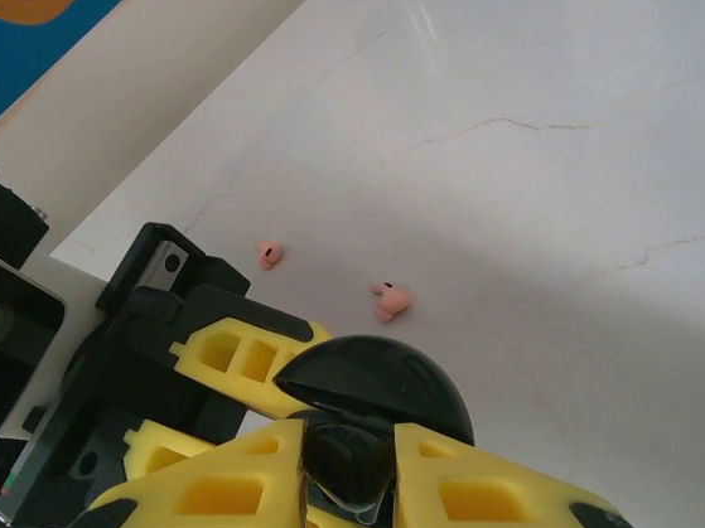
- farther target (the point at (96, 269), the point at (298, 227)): point at (96, 269)
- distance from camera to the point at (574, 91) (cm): 34
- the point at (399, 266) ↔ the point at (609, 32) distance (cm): 23
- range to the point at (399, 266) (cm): 33
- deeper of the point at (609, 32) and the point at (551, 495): point at (609, 32)
